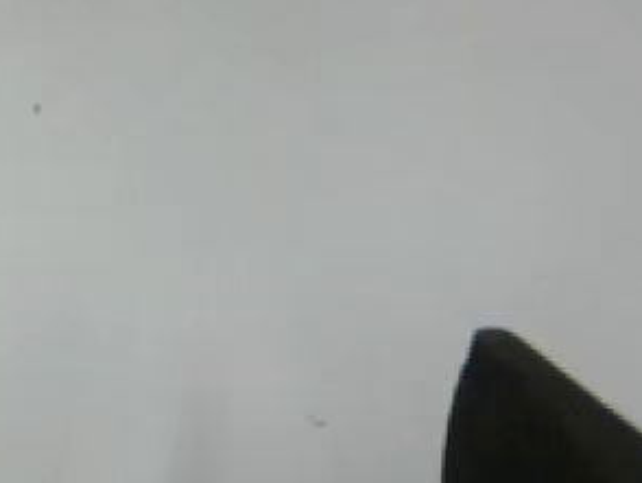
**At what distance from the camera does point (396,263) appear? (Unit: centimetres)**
Around 27 centimetres.

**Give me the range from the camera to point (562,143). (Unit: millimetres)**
It's about 280 millimetres away.

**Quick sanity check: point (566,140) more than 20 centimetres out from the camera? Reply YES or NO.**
YES

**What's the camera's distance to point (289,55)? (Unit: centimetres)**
28 centimetres from the camera.

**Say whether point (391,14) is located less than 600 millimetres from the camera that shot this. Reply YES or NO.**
YES

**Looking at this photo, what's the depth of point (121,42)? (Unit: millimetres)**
Roughly 272 millimetres.

